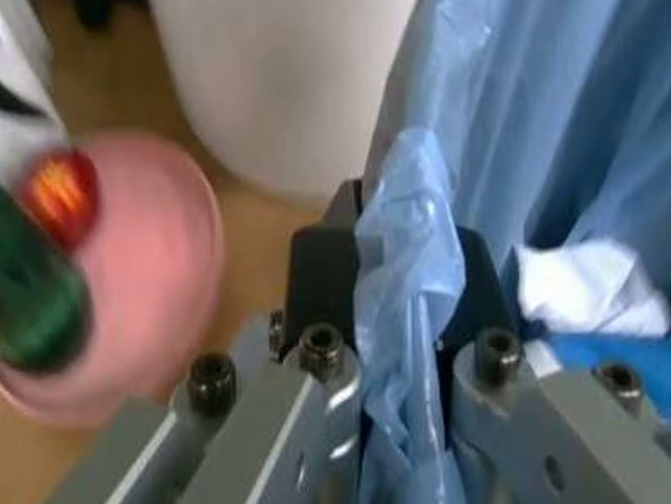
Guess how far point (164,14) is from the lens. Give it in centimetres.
44.9 cm.
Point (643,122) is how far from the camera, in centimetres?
20.8 cm.
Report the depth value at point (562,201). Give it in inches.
8.8 in.
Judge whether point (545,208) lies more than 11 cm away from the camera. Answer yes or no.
Yes.
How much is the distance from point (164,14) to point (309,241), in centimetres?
38.3 cm.
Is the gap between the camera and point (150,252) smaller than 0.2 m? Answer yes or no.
No.
